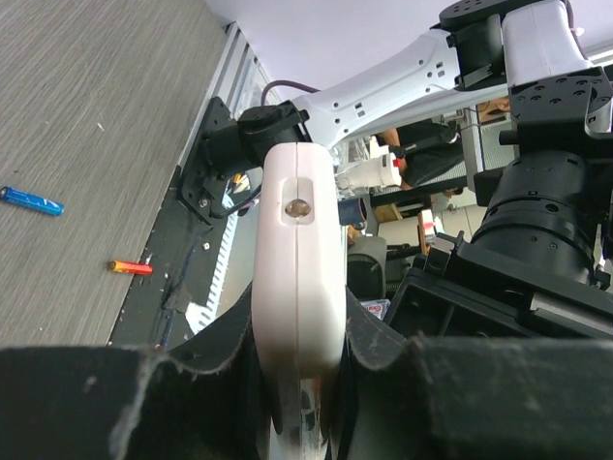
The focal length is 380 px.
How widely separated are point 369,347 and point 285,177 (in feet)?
0.127

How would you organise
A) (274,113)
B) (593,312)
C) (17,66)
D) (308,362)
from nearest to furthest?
(308,362) < (593,312) < (17,66) < (274,113)

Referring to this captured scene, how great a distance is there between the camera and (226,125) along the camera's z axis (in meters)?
0.562

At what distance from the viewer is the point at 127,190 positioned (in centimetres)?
38.1

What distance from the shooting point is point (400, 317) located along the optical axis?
0.171 m

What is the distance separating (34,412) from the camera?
3.1 centimetres

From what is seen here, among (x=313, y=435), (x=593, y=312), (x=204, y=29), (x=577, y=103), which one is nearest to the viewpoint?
(x=313, y=435)

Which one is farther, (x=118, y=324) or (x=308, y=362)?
(x=118, y=324)

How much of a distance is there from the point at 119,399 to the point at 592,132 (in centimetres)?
27.2

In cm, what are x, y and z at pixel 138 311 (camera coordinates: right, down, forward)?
(-16.1, 7.8, 36.4)

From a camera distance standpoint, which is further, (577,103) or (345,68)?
(345,68)

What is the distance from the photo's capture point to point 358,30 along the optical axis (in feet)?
2.228

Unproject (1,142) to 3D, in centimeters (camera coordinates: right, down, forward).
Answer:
(-22.6, -6.5, 28.0)

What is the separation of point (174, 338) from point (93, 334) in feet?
0.303

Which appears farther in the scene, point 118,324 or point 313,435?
point 118,324

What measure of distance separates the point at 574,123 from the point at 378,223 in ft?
13.773

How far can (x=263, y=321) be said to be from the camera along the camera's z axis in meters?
0.064

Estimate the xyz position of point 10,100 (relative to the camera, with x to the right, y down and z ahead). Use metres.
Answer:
(-0.229, -0.100, 0.292)

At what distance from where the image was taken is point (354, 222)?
927 millimetres

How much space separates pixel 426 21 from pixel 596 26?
285 millimetres

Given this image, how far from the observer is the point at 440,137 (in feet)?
4.722

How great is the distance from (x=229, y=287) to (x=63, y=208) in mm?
245

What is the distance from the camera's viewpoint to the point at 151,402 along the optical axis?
33mm
